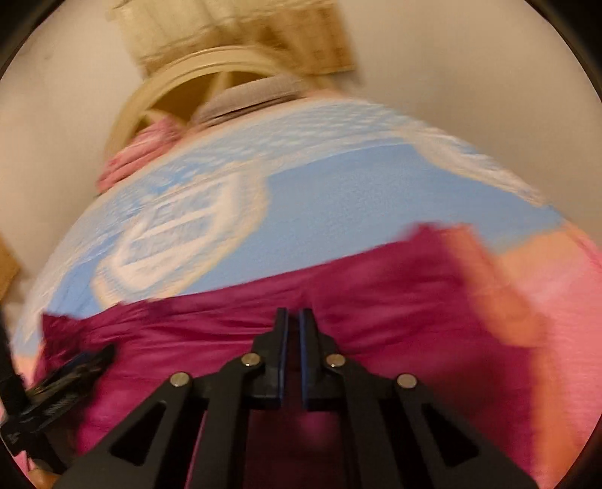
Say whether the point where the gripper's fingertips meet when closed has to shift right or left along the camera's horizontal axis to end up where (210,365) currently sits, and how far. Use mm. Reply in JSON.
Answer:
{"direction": "left", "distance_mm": 52}

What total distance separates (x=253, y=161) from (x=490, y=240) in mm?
425

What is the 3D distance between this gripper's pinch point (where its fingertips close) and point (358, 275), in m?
0.050

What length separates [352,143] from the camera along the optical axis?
384 mm

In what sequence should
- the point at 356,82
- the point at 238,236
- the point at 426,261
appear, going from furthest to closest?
1. the point at 356,82
2. the point at 238,236
3. the point at 426,261

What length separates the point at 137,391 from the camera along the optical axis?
0.116 meters

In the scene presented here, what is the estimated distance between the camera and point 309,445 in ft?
0.273

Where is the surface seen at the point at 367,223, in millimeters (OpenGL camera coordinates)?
(75, 32, -222)

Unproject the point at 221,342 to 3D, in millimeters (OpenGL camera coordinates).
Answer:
(-47, -56, -137)

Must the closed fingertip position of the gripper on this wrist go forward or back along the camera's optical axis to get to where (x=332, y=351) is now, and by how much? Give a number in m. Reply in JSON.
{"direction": "back", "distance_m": 0.045}

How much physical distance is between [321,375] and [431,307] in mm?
89

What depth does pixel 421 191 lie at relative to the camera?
0.776ft

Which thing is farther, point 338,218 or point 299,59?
point 299,59

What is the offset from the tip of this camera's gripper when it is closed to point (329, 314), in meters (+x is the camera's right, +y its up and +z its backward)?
(0.020, 0.002, -0.001)

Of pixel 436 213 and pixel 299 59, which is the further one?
pixel 299 59

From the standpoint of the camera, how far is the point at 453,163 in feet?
0.889

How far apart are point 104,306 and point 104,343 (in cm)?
12.8

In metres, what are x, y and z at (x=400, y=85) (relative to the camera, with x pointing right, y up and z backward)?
(0.822, 1.301, -1.253)

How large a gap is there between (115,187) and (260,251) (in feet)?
3.782

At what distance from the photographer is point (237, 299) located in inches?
6.18

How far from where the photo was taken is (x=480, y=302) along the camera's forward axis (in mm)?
114

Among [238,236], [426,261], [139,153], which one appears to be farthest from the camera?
[139,153]

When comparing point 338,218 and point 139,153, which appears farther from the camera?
point 139,153

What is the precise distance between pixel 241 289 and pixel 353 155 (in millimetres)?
296

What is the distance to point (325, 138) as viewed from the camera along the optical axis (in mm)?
430

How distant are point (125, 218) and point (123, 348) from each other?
0.443m

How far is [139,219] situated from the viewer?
1.363 feet
